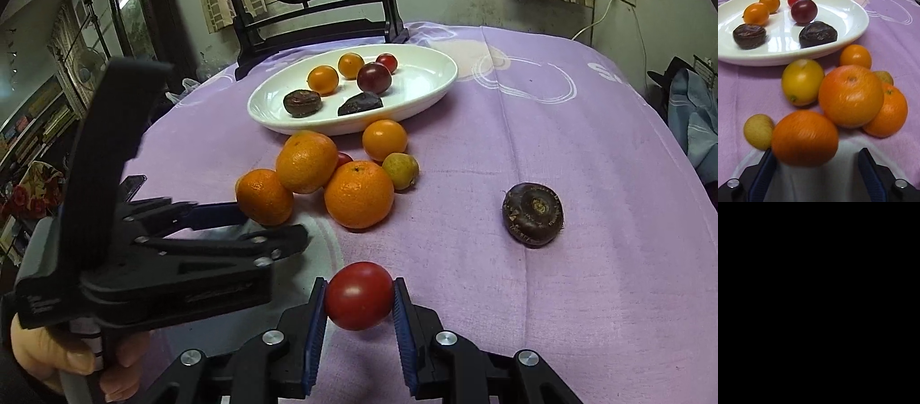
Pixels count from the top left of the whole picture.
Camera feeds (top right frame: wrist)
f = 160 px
Question: Estimate the orange seen at (804, 138)'s real width, not how big it looks in the image. Answer in a sentence.
Answer: The true width of the orange seen at (804, 138) is 1.7 inches.

Question: Is the yellow fruit seen at (802, 82) or is the orange seen at (804, 138) the farther one from the camera? Answer in a sentence.
Answer: Between the yellow fruit seen at (802, 82) and the orange seen at (804, 138), the greater distance from the camera belongs to the yellow fruit.

